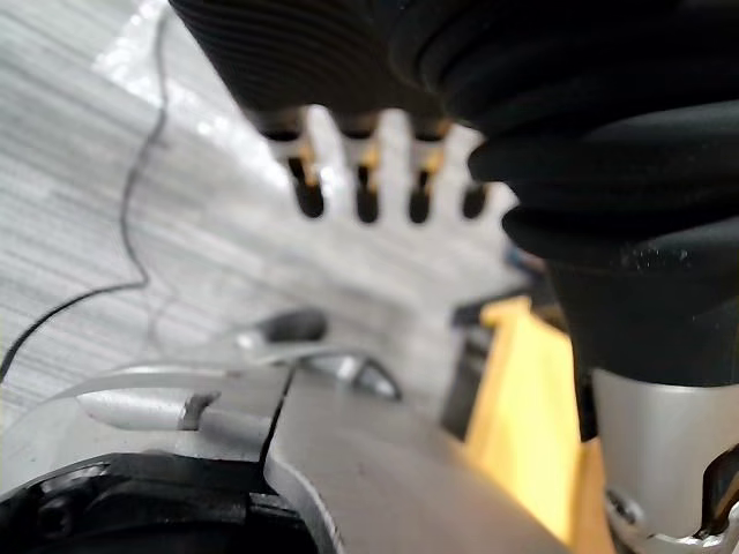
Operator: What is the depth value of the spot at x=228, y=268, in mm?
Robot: 556
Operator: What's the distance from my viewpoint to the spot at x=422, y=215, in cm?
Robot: 19.2
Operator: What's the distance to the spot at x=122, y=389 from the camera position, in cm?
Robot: 13.9
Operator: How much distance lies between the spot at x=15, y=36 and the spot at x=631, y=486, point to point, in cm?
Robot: 83.2
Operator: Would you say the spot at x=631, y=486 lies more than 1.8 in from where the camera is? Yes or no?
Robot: Yes.
